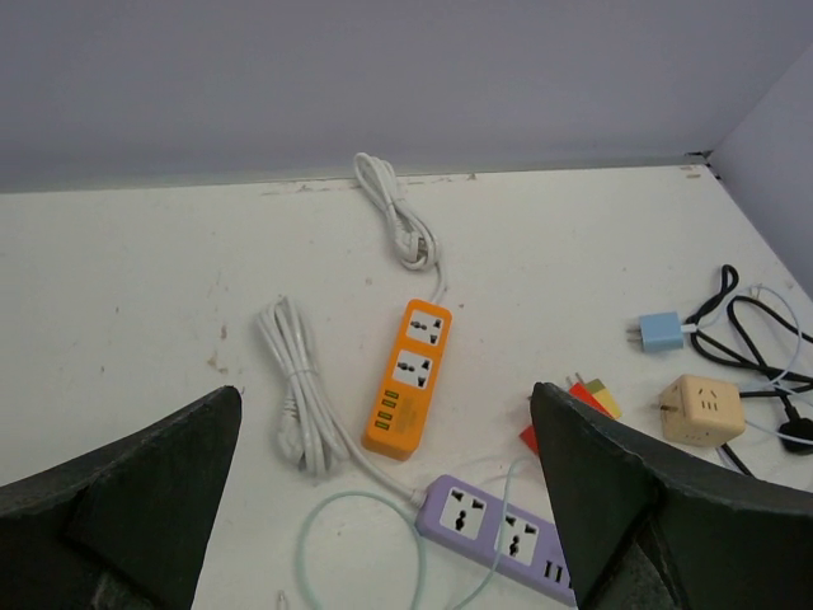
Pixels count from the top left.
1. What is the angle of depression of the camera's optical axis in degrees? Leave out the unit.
55
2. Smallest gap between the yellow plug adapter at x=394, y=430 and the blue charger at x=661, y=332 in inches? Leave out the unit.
9.1
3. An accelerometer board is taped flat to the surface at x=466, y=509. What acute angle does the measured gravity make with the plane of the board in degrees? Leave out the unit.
89
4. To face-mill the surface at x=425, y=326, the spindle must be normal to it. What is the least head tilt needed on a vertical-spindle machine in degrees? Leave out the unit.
2
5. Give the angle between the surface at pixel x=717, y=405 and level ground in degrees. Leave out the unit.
7
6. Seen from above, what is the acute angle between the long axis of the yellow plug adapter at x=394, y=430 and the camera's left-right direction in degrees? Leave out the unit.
74
